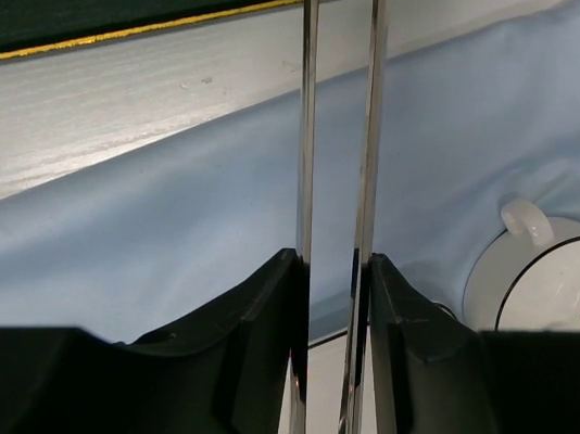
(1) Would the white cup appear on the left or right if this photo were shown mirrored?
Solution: left
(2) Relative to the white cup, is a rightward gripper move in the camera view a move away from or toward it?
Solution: toward
